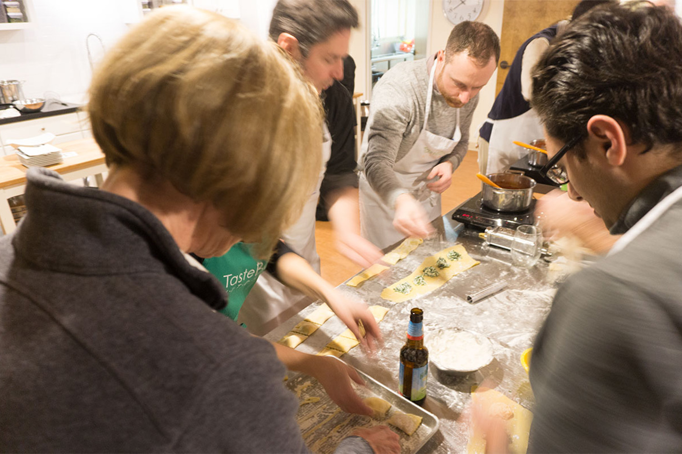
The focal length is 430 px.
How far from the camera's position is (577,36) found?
0.80 metres

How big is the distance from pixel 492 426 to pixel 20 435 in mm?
852

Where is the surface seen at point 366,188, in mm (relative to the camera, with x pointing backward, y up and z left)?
(-2654, 241, -159)

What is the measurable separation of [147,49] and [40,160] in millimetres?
3040

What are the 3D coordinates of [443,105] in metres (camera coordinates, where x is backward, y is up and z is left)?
(-2.36, 0.67, -0.56)

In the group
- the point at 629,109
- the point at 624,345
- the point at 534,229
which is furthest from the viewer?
the point at 534,229

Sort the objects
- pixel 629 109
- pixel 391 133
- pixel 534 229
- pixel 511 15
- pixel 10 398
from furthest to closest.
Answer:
pixel 511 15 → pixel 391 133 → pixel 534 229 → pixel 629 109 → pixel 10 398

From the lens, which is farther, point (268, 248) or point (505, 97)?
point (505, 97)

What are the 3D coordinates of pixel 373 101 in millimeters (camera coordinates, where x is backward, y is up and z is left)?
(-2332, 685, -180)

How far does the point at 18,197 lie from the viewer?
136 inches

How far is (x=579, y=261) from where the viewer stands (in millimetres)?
1371

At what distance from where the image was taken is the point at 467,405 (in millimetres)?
1111

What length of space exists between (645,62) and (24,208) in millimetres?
4181

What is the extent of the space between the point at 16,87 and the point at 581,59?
504 cm

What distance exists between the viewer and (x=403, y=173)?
8.53 feet

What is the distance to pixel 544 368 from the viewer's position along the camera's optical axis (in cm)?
69

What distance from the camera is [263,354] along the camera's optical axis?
543 millimetres

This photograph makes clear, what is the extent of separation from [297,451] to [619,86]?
2.65 ft

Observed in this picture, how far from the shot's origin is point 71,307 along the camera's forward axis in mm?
474

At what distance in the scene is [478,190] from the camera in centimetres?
502

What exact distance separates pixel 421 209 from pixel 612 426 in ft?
4.53

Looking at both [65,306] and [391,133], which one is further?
[391,133]

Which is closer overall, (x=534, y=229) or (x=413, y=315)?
(x=413, y=315)
